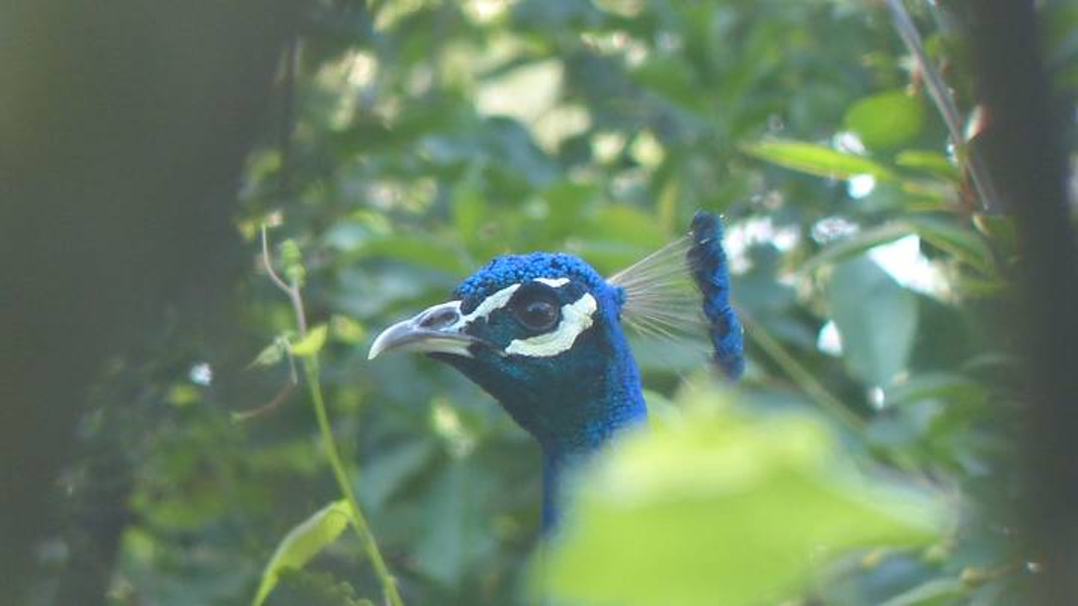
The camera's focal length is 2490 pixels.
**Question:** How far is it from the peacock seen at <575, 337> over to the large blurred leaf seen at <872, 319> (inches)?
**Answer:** 4.4 inches.

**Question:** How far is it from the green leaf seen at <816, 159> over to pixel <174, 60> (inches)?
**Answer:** 9.5 inches.

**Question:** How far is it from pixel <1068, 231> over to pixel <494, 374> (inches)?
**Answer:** 18.3 inches.

